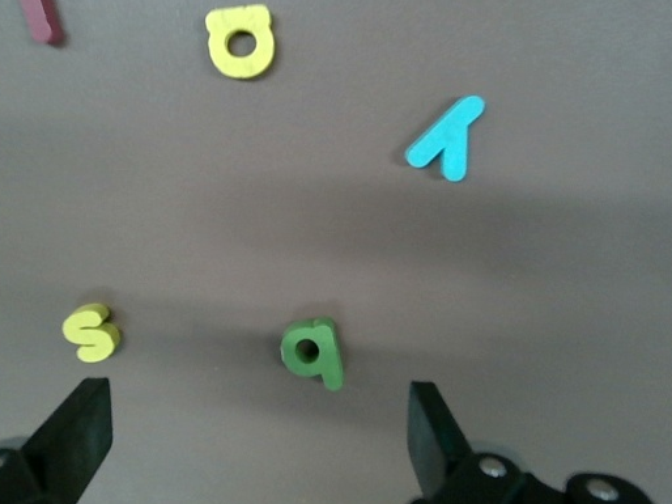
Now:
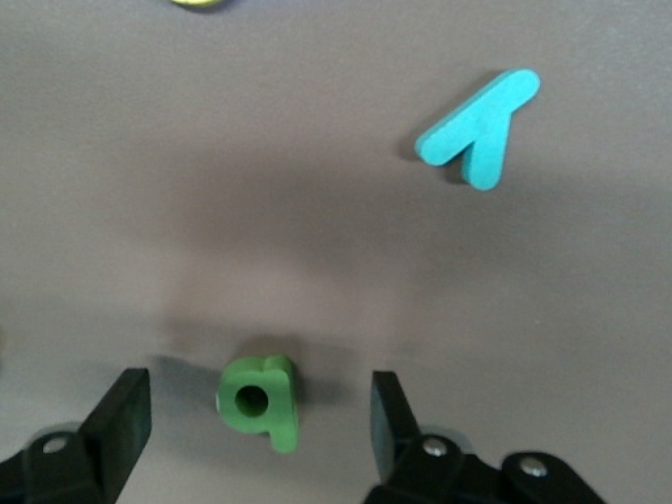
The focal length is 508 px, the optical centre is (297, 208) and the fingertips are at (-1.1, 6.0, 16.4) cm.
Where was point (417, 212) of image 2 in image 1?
[412, 202]
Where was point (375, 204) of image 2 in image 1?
[381, 199]
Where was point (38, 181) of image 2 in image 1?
[147, 205]
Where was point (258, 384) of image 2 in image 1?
[310, 337]
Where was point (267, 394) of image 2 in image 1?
[318, 345]
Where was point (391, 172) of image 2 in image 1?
[390, 174]
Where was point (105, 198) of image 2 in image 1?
[193, 213]
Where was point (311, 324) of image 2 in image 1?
[345, 291]
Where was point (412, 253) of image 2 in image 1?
[413, 233]
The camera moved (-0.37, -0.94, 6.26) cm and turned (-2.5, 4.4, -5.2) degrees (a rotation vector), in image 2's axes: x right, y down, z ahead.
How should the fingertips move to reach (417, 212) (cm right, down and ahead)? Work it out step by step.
Match in image 1: (412, 202)
Lens distortion: small
Corrected for the turn = (412, 202) rotated by (2.5, -4.4, 5.2) degrees = (373, 189)
Shift in x = 373 − 417 = -44 px
Pixels from centre = 373 − 297 = 76 px
Depth = (focal length × move right − pixels from centre × move ahead) ÷ shift = (508 × (-0.37) − 76 × 6.26) ÷ (-44) = (-187.96 − 475.76) ÷ (-44) = -663.72 ÷ (-44) = 15.1 cm
Right of the camera = (x − centre x) × depth ÷ focal length = (417 − 297) × 15.1 ÷ 508 = 3.6 cm
Down from the camera = (y − centre y) × depth ÷ focal length = (212 − 208) × 15.1 ÷ 508 = 0.1 cm
From the fingertips = (right, down, depth) − fingertips = (3.6, 0.1, 15.1) − (-1.1, 6.0, 16.4) = (4.7, -5.9, -1.3) cm
Is that point where the fingertips would close? no
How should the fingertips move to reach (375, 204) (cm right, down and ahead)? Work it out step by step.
Match in image 1: (381, 199)
Lens distortion: small
Corrected for the turn = (381, 199) rotated by (2.5, -4.4, 5.2) degrees = (343, 183)
Shift in x = 343 − 375 = -32 px
Pixels from centre = 343 − 297 = 46 px
Depth = (focal length × move right − pixels from centre × move ahead) ÷ shift = (508 × (-0.37) − 46 × 6.26) ÷ (-32) = (-187.96 − 287.96) ÷ (-32) = -475.92 ÷ (-32) = 14.9 cm
Right of the camera = (x − centre x) × depth ÷ focal length = (375 − 297) × 14.9 ÷ 508 = 2.3 cm
Down from the camera = (y − centre y) × depth ÷ focal length = (204 − 208) × 14.9 ÷ 508 = -0.1 cm
From the fingertips = (right, down, depth) − fingertips = (2.3, -0.1, 14.9) − (-1.1, 6.0, 16.4) = (3.4, -6.1, -1.5) cm
Is that point where the fingertips would close? no
